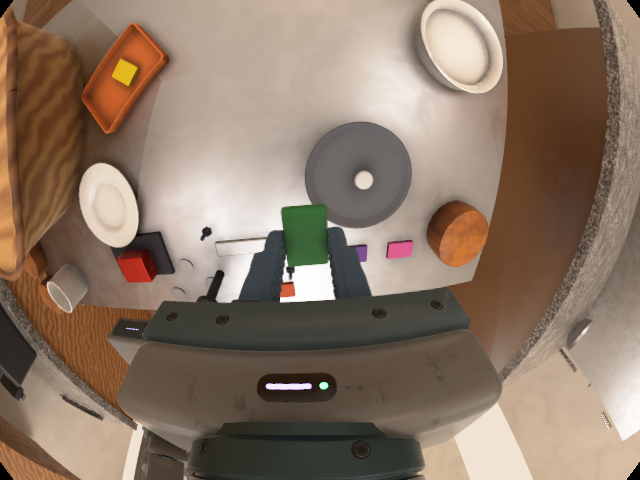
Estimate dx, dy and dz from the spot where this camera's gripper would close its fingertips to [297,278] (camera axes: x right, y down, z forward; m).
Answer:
(-0.028, 0.063, 0.220)

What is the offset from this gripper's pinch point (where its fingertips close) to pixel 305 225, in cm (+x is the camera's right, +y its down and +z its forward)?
(0.0, -1.0, -1.0)

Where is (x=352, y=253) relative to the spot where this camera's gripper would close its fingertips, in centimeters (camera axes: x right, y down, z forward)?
(2.7, 0.7, -3.8)

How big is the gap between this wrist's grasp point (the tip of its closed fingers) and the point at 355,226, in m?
0.152

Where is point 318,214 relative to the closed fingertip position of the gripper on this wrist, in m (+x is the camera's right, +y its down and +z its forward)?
(0.009, -0.017, -0.013)

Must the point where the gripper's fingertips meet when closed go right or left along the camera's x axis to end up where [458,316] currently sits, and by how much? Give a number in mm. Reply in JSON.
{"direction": "right", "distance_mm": 54}

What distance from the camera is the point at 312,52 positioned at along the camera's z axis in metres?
0.225

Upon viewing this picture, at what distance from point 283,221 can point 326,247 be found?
35mm

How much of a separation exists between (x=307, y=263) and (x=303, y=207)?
42 mm

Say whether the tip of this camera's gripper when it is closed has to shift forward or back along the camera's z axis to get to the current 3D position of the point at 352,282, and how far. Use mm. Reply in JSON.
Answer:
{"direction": "back", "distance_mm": 60}

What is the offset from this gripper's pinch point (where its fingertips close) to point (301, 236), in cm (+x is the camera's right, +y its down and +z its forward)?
(-0.3, -0.3, -0.6)

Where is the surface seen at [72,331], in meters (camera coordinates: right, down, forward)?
(-1.407, 0.520, 0.718)

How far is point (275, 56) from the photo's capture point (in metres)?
0.223

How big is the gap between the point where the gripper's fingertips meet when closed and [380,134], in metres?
0.173

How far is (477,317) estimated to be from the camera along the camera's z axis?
1.203 meters

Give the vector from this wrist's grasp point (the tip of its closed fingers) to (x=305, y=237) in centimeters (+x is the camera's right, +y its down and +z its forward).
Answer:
(0.0, -0.2, -0.6)

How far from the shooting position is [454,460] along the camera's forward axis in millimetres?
2814

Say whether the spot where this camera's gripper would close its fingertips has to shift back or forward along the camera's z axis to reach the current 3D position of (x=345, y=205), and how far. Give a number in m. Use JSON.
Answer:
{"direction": "forward", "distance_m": 0.130}

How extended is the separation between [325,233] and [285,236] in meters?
0.027

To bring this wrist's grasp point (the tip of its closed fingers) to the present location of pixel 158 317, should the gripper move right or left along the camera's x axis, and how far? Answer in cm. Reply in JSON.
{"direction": "left", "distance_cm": 4.9}
